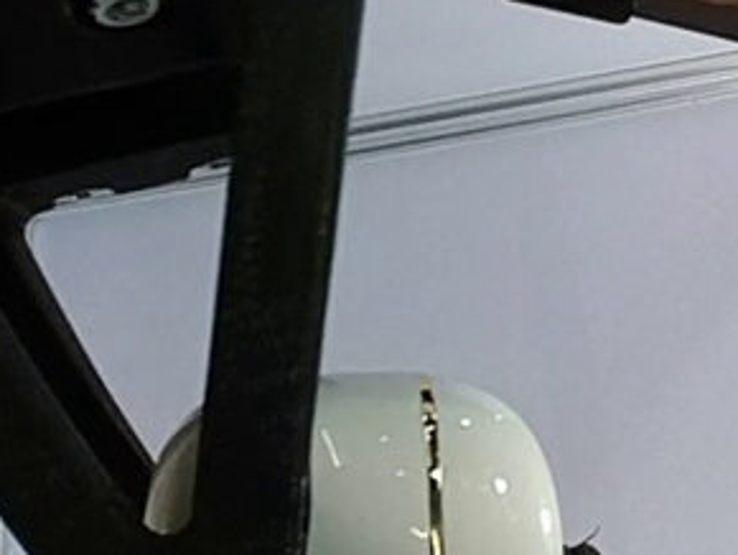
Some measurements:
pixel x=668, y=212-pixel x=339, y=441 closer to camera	pixel x=339, y=441
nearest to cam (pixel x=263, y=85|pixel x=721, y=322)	pixel x=263, y=85
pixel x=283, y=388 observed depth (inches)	2.9
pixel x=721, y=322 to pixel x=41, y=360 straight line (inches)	28.3
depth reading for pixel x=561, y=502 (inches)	26.7
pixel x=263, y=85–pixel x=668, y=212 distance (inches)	29.5
